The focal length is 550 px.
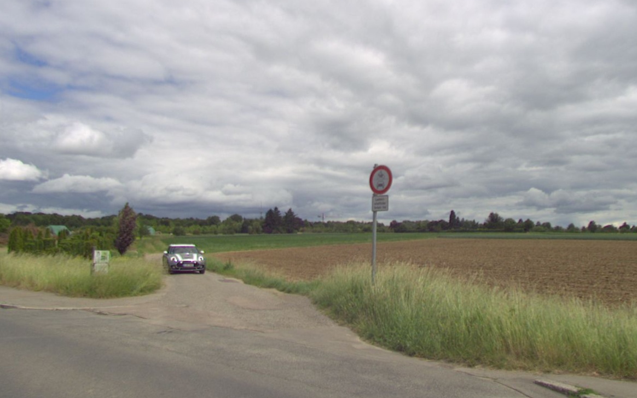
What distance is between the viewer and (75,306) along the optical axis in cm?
1289

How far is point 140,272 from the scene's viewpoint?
675 inches

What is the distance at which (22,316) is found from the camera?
36.5 ft

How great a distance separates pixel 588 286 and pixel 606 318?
1677 centimetres

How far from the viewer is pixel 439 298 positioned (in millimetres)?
9330

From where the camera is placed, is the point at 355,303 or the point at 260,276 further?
the point at 260,276

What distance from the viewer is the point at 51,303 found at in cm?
1312

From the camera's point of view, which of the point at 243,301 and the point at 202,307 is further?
the point at 243,301

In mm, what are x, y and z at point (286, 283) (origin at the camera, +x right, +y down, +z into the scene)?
(-1087, 2824, 18641)

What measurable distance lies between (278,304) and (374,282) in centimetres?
322

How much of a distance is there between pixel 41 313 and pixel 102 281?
330 centimetres

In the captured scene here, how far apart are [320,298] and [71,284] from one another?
7.08 meters

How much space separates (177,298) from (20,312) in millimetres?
3704

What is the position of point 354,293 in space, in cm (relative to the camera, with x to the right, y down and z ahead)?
(68, 173, 1018)

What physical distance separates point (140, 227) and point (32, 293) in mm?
33502

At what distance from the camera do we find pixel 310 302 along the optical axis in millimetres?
13040

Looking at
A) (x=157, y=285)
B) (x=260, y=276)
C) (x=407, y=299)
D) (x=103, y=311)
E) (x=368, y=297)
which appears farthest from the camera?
(x=260, y=276)

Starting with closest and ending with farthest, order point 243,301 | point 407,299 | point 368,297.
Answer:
point 407,299 < point 368,297 < point 243,301

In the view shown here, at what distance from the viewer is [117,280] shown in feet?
49.5

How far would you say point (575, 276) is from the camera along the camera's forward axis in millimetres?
26425

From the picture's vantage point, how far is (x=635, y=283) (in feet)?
73.7

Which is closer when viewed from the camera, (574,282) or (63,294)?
(63,294)

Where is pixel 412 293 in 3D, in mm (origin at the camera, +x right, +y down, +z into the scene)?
(1649, 1593, 9428)
